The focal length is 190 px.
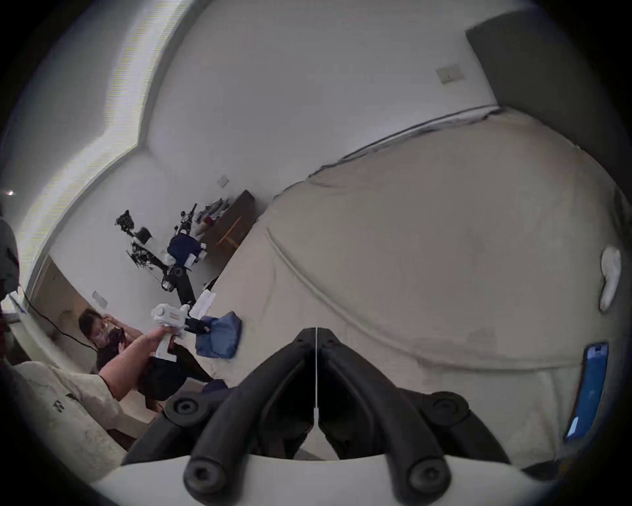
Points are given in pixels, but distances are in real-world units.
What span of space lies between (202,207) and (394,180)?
2519mm

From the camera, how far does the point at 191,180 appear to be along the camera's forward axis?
1.915 meters

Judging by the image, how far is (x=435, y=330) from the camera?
10.07 inches

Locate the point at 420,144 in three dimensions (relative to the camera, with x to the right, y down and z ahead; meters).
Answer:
(0.507, -0.528, 0.712)

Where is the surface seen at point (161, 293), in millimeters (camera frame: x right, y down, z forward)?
(-1825, 471, 1696)

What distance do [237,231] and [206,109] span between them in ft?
3.995

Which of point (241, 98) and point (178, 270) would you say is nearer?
point (241, 98)

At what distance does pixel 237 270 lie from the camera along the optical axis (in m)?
1.025

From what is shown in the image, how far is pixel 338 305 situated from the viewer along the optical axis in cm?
42.7

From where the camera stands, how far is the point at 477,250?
281 mm

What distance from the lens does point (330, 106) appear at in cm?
99.9

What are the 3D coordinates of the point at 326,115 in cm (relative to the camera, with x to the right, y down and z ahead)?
(7.4, -94.6, 105.5)

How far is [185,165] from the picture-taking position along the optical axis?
1730 mm

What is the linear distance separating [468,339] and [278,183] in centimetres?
175.0

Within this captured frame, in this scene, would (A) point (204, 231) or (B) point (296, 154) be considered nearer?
(B) point (296, 154)

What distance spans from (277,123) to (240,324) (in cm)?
137.4

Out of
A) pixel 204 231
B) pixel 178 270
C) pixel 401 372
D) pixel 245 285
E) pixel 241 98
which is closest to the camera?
pixel 401 372

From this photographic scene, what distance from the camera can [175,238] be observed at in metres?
1.284

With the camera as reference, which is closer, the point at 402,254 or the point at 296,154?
the point at 402,254

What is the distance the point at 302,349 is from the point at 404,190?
0.614 meters

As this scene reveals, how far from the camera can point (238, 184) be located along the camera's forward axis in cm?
178.4

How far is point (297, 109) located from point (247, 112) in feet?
1.413

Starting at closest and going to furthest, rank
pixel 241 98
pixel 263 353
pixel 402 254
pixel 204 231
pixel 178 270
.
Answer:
pixel 402 254, pixel 263 353, pixel 241 98, pixel 178 270, pixel 204 231
